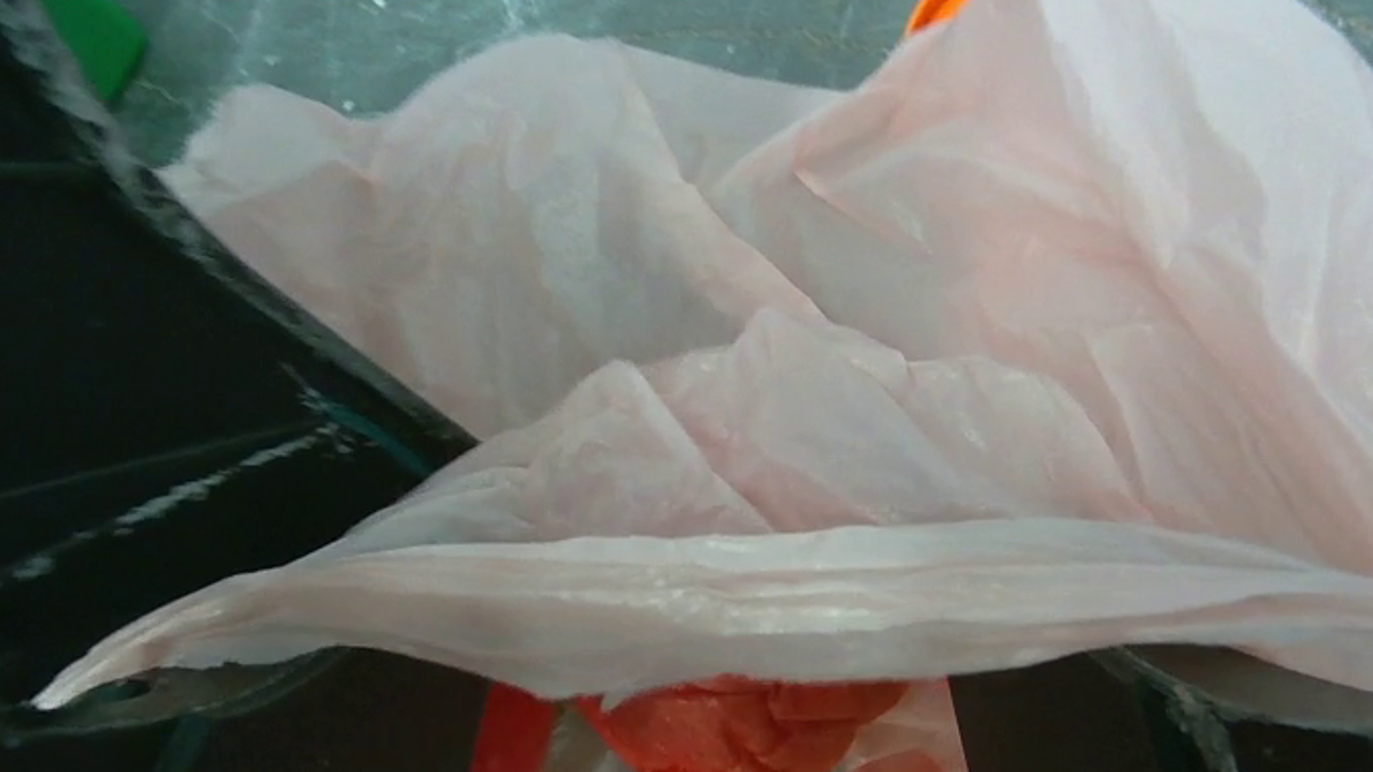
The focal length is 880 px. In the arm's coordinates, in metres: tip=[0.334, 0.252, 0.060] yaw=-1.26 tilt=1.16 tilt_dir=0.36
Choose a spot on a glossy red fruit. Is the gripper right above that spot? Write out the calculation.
Glossy red fruit: at (742, 740)
Where the gripper would land: (718, 528)
Error right in the image: about 0.005 m
Error up in the image: about -0.033 m
Image right, in the arm's axes = (cos(yaw), sin(yaw)) = (cos(-1.26), sin(-1.26)) = (0.306, -0.952)
Image up, in the arm's axes = (-sin(yaw), cos(yaw)) = (0.952, 0.306)
Move = error right * image right + error up * image up = 0.005 * (0.306, -0.952) + (-0.033) * (0.952, 0.306) = (-0.030, -0.015) m
Target = tip + move = (0.334, 0.252) + (-0.030, -0.015) = (0.304, 0.237) m
Length of the move = sqrt((-0.030)^2 + (-0.015)^2) = 0.034 m
Lined up (within 0.02 m)? 0.034 >= 0.02, so no
